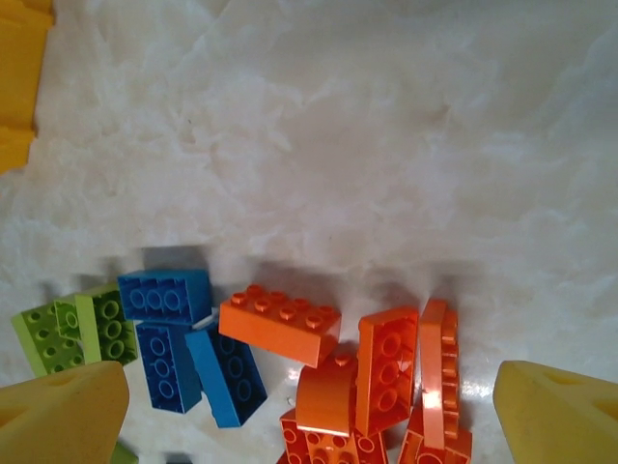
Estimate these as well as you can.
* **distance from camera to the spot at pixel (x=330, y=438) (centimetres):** 21.3
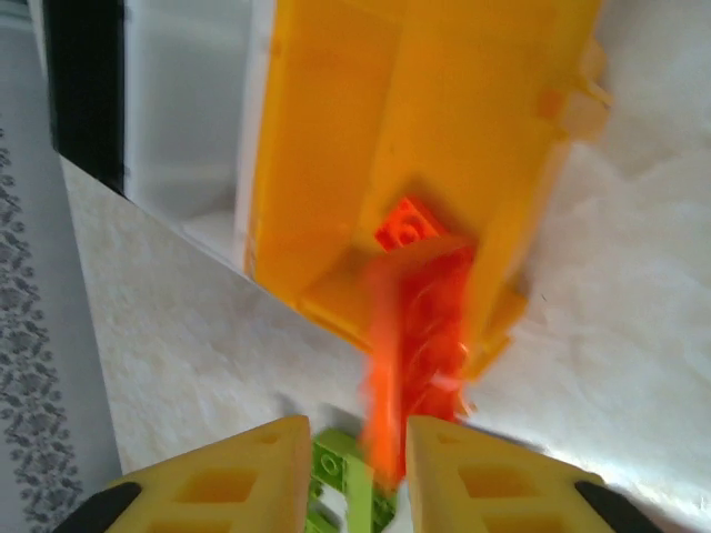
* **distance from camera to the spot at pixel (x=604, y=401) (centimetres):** 20.3
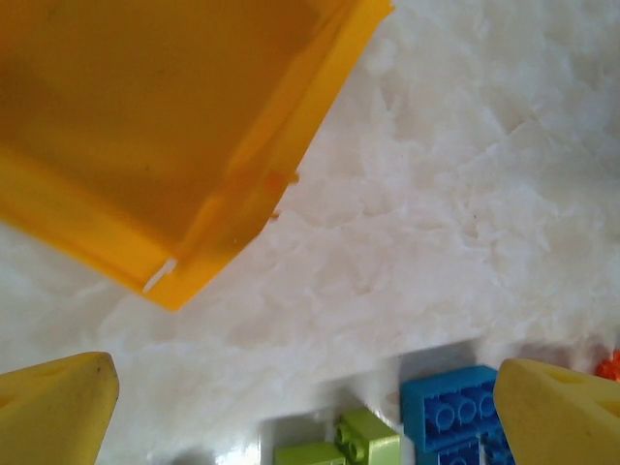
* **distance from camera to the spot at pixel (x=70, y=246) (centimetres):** 13.9
